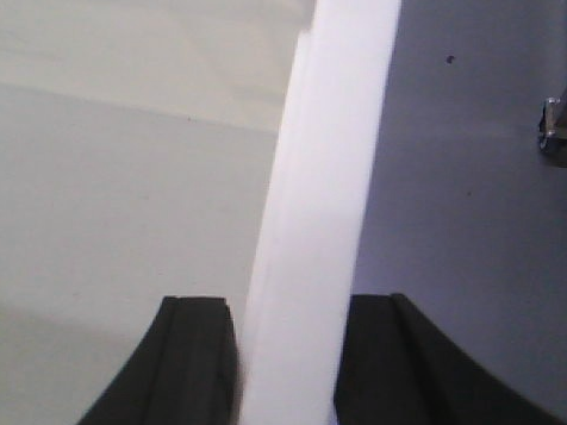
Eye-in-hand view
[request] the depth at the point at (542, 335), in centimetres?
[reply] 110.5
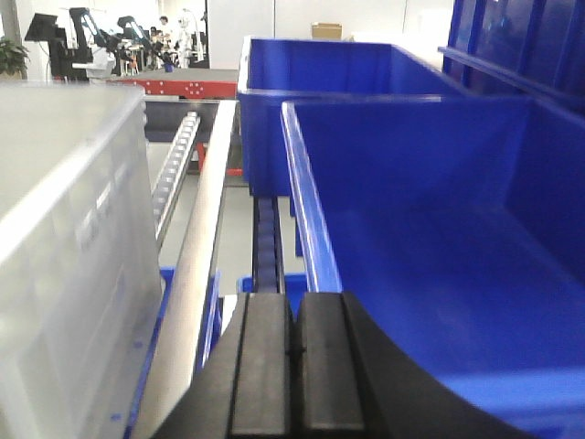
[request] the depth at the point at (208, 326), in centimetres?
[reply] 44.3
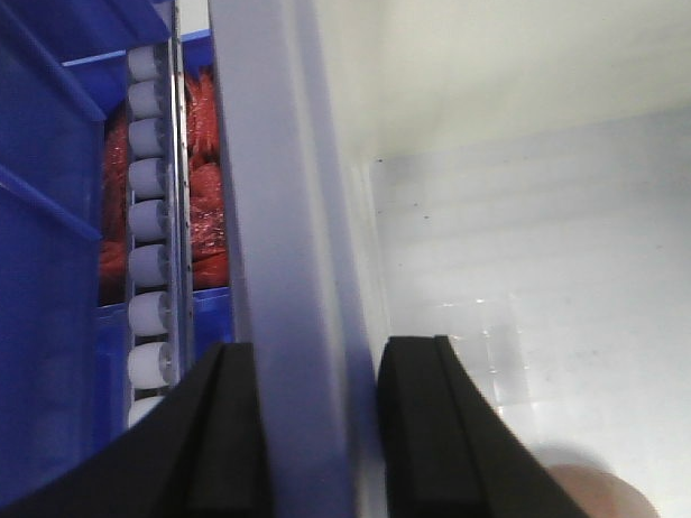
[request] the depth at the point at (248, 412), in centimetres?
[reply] 9.2
